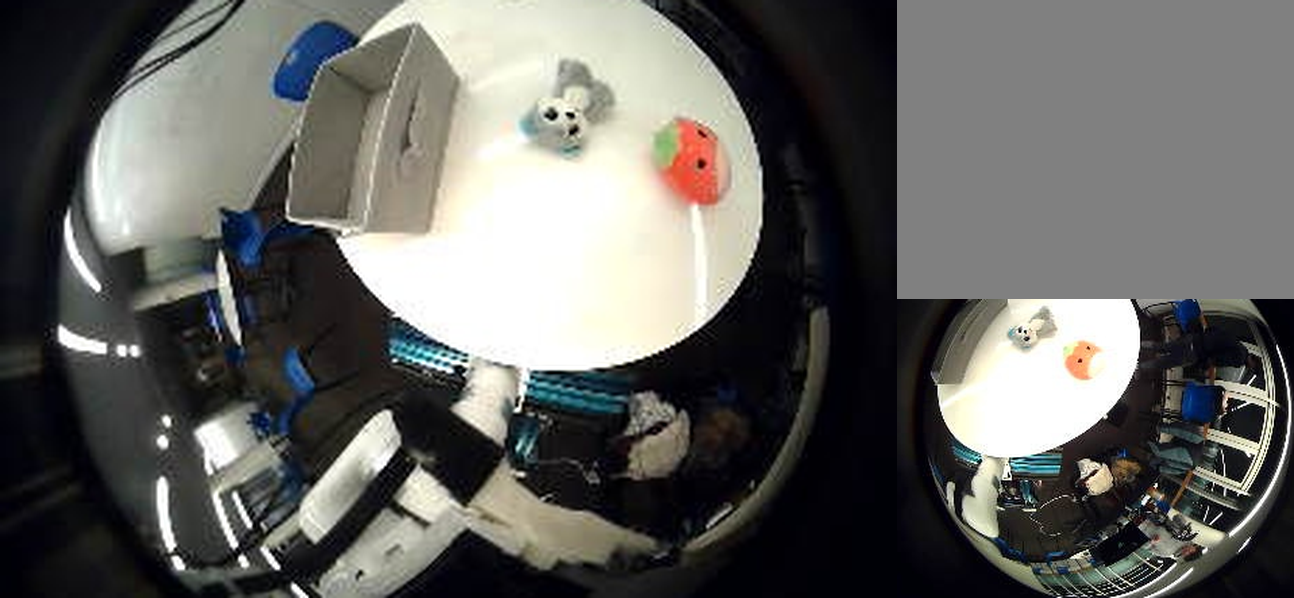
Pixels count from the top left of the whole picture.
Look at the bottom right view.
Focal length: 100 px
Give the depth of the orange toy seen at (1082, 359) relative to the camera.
Depth: 19.8cm.

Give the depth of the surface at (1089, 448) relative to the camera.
Depth: 130.0cm.

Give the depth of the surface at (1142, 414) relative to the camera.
Depth: 155.2cm.

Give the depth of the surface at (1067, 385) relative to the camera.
Depth: 29.5cm.

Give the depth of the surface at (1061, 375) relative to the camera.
Depth: 27.0cm.

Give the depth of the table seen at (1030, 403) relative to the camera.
Depth: 27.3cm.

